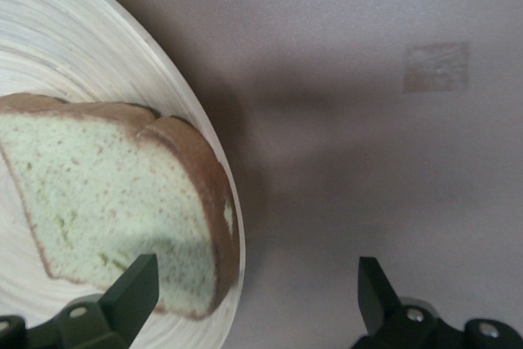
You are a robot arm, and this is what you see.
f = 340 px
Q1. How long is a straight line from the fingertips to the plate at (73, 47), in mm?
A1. 140

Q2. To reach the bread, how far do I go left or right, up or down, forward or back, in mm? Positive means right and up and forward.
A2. -67, +40, +0

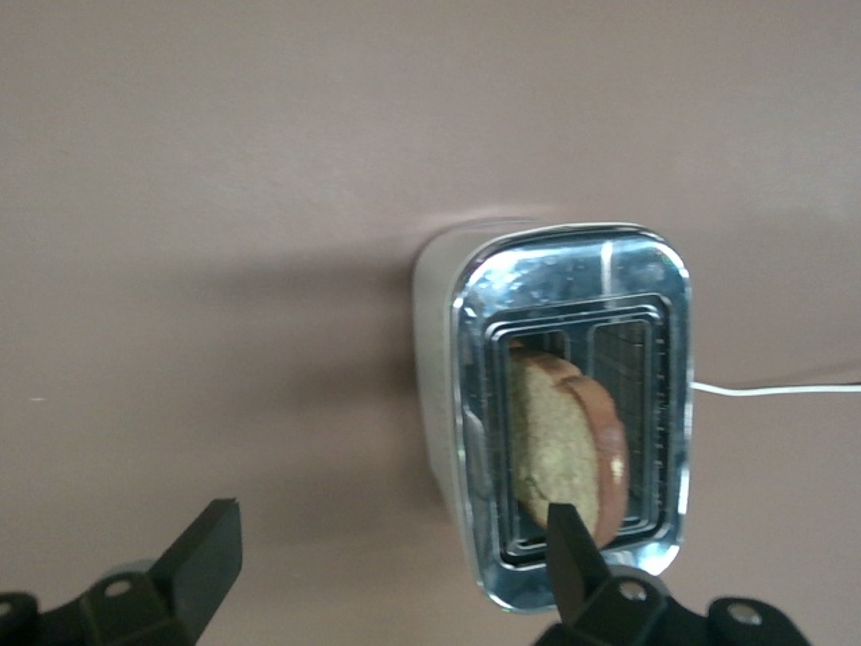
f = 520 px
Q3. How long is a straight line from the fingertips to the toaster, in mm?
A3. 186

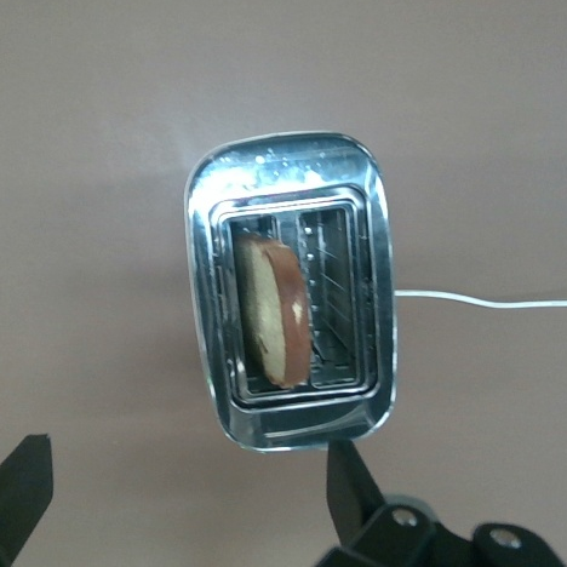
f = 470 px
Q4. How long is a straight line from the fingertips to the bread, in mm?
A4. 173

